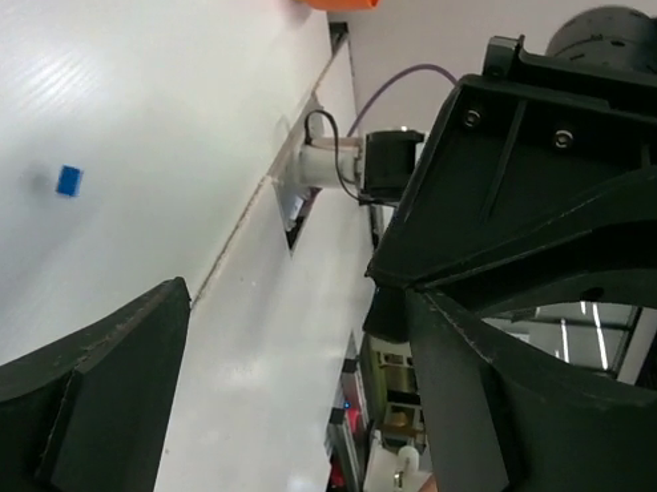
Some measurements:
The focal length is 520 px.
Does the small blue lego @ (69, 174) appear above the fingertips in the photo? Yes
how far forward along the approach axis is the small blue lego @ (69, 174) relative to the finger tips Around 0.128 meters
